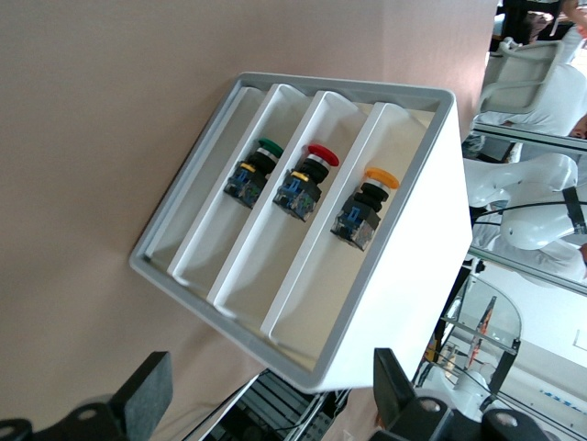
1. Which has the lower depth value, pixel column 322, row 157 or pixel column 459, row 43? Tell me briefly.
Pixel column 322, row 157 is in front.
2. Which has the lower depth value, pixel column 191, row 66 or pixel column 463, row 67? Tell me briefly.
Pixel column 191, row 66 is in front.
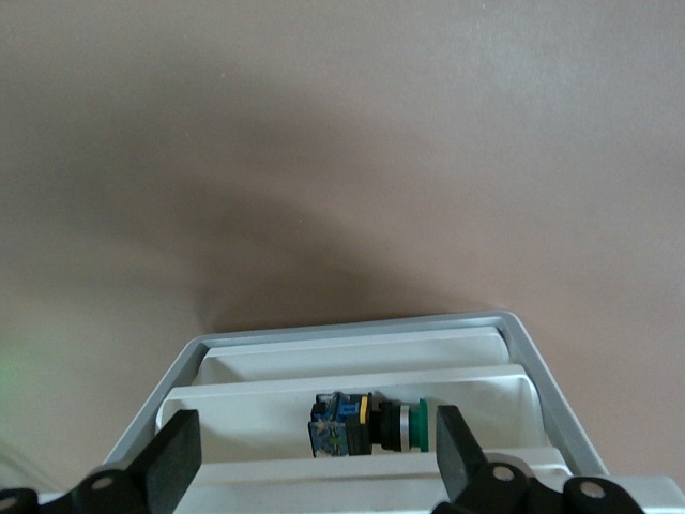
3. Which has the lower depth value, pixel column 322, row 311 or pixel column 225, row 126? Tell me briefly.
Pixel column 225, row 126 is in front.
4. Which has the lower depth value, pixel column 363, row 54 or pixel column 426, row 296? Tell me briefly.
Pixel column 363, row 54 is in front.
